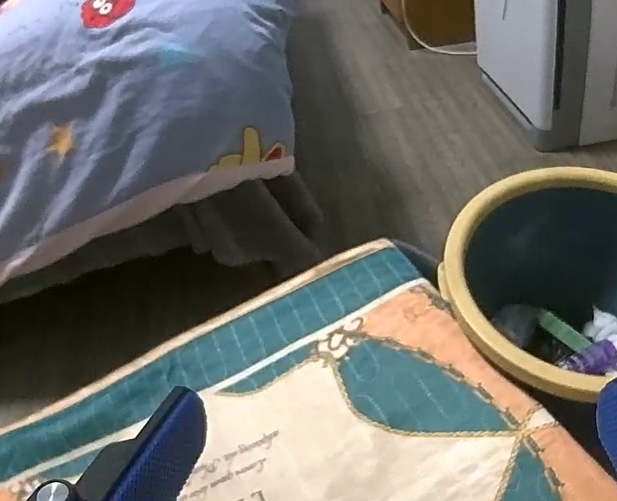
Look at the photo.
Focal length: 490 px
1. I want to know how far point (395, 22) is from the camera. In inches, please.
About 62.2 in
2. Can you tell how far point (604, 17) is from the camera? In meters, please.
About 0.699 m
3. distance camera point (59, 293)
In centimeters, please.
About 92.1 cm
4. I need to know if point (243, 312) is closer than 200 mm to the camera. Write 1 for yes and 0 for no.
0
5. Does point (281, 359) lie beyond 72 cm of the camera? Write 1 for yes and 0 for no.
0
